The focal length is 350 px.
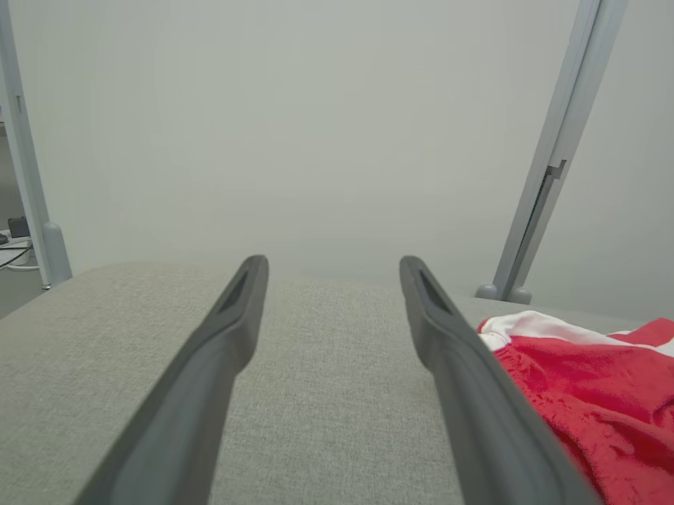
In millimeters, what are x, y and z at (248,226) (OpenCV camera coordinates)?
(-185, -57, 733)

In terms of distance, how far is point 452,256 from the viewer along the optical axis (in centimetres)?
69.9

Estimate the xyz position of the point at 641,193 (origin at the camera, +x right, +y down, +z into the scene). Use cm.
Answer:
(55.9, -10.7, 60.3)

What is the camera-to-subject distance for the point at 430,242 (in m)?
0.69

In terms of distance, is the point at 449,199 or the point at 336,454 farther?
the point at 449,199

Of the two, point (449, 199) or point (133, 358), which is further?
point (449, 199)

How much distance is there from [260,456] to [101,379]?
0.14 meters

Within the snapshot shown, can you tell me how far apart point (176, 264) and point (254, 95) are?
353mm

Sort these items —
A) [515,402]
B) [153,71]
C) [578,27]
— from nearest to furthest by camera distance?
[515,402]
[578,27]
[153,71]

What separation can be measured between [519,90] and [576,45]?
105 millimetres

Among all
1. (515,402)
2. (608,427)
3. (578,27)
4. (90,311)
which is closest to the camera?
(515,402)

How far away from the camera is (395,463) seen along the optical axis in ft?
0.70

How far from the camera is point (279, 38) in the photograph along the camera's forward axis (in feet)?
1.88

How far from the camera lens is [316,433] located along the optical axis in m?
0.23

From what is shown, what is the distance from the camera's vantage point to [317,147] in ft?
2.11

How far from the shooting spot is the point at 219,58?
1.969ft

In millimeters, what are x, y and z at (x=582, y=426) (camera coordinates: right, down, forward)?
(134, 95, 184)

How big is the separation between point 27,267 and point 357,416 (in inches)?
50.91

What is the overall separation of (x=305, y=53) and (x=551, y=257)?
607 millimetres

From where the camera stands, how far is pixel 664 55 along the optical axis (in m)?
0.51

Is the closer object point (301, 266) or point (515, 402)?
point (515, 402)

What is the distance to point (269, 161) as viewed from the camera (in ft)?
2.19

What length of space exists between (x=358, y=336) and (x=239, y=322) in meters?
0.26
